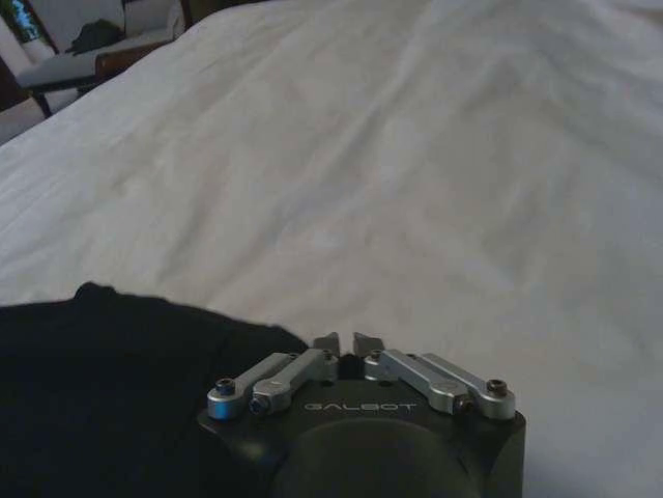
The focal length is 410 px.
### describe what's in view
A gripper is over a bed with a rumpled white cover, with something black lying at the lower left and grey upholstered seating in the background.

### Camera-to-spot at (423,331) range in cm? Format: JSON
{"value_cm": 24.1}

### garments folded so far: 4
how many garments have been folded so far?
4 garments

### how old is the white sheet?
Can't tell the sheet's age from a photo.

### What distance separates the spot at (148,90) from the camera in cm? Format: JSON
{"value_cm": 75.4}

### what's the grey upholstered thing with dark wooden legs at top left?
A chair or similar seat

